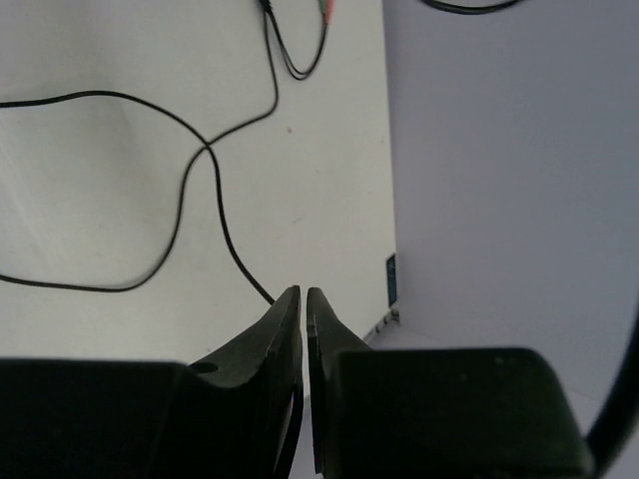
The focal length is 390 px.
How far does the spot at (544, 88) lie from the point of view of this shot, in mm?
About 473 mm.
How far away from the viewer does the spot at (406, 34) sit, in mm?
About 550 mm.
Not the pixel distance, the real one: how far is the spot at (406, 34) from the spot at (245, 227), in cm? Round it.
About 36 cm.
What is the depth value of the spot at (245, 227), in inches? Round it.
About 17 in.
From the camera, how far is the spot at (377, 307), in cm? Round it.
About 72 cm.
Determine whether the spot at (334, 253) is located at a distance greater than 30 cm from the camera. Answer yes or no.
Yes.
